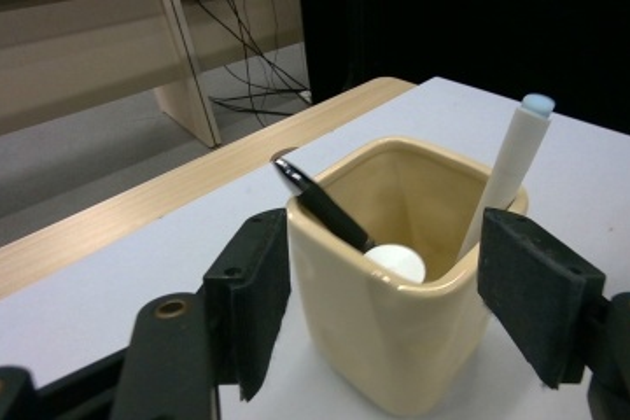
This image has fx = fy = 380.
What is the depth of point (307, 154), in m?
0.399
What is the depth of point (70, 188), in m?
1.575
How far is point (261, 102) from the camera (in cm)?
208.4
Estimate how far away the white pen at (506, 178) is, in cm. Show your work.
Real size ≈ 1.2 cm
Endpoints: (491, 172), (521, 184)
Size in the image = √((521 - 491)² + (184 - 172)²) = 32 px
Distance = focal length × real size / size in the image = 380 × 1.2 / 32 = 14.2 cm
